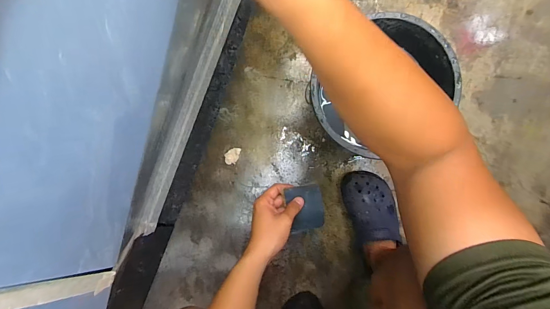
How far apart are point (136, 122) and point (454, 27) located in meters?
0.828

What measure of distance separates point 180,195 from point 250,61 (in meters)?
0.486

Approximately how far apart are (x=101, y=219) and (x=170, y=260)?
24.96 inches

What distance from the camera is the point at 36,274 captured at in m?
0.206

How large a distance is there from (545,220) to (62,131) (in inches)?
38.75

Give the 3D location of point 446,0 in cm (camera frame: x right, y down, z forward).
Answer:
(44.5, -39.9, 75.6)

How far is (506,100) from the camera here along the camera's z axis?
0.747 m

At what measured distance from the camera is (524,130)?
0.737 metres

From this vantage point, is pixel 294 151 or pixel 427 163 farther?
pixel 294 151

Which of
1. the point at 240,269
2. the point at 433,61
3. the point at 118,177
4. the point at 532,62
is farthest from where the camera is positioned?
the point at 532,62

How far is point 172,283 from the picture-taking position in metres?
0.797

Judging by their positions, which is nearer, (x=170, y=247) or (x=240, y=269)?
(x=240, y=269)

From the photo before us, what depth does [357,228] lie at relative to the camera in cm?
72.7

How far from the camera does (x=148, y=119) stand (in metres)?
0.246

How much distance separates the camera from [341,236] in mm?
765

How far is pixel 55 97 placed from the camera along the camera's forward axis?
170 mm

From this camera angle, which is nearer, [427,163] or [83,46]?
[83,46]

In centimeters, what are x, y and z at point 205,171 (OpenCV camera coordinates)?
(-19.0, 4.8, 80.1)

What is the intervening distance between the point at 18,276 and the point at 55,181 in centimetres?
6.8

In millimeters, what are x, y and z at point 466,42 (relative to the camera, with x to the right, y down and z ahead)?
(490, -286, 746)

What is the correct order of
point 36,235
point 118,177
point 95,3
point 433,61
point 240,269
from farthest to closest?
point 433,61 > point 240,269 > point 118,177 > point 36,235 > point 95,3

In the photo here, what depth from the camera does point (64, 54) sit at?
0.539ft

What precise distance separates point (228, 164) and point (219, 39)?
0.448 metres
